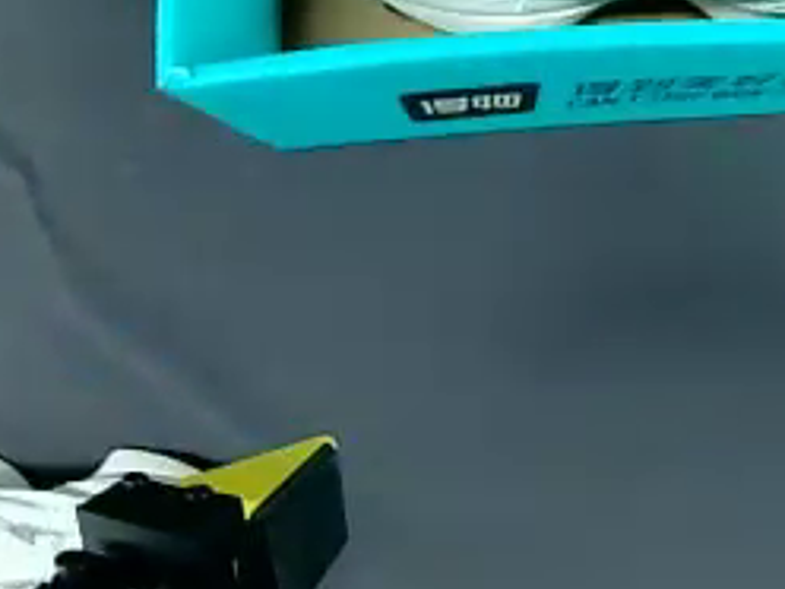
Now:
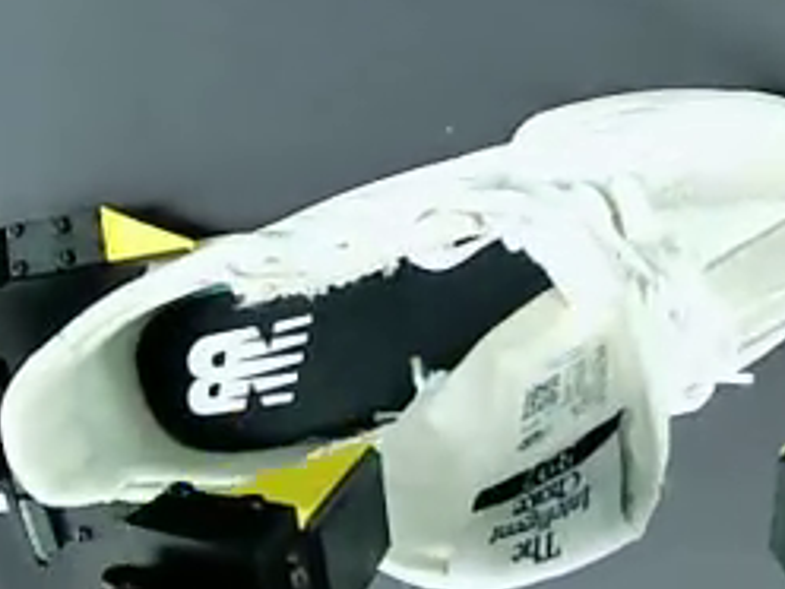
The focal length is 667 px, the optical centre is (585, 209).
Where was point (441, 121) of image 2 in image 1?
[74, 434]
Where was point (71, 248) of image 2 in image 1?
out of view
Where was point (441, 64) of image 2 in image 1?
[74, 401]
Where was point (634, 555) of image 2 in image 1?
out of view
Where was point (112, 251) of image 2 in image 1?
out of view
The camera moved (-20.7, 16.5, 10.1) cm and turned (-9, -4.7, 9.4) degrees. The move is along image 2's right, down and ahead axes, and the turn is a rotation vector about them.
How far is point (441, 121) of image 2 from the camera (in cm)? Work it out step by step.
In image 1: (74, 434)
Lens distortion: too large to triangulate
Depth ≈ 24.1 cm
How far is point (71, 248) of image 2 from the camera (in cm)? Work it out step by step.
In image 1: out of view, so can't triangulate
Depth ≈ 19.0 cm
